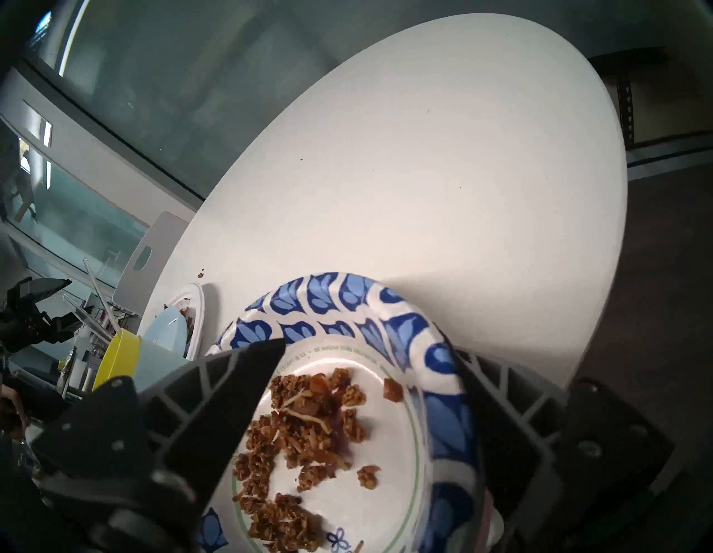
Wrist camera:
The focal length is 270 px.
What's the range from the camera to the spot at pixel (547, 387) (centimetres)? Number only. 6.7
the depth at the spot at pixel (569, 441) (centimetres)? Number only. 4.9
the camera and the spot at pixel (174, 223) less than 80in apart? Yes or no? Yes
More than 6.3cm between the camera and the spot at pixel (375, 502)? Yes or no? Yes
